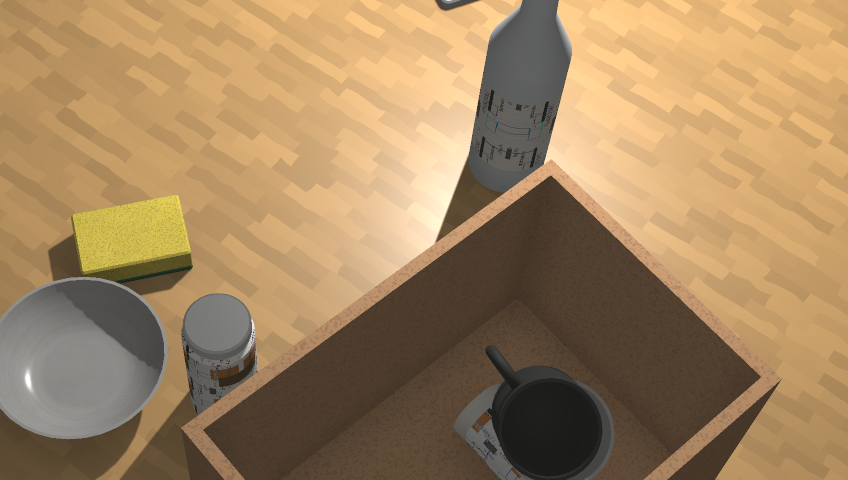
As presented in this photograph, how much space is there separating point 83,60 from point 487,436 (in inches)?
23.12

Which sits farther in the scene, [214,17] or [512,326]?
[214,17]

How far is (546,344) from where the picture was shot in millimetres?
1385

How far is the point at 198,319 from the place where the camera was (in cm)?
121.0

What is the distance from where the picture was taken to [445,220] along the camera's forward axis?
1449mm

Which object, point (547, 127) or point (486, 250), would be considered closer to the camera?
point (486, 250)

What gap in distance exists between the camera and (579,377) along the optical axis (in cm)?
137.0

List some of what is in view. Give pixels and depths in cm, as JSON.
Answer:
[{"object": "mug", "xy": [544, 421], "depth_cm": 124.7}, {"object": "jar", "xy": [217, 348], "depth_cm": 119.8}]

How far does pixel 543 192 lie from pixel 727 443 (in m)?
0.255

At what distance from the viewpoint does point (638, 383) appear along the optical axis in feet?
4.301

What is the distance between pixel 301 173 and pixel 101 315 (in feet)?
0.808

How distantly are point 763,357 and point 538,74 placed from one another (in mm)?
352

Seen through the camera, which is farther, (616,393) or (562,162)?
(562,162)

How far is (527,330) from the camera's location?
1.391m

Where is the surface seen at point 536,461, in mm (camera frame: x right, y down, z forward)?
(94, 185, 1231)

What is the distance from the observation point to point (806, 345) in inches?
55.44

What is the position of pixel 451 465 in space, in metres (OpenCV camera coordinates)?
(0.025, 0.201, 1.317)

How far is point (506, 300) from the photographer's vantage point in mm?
1388
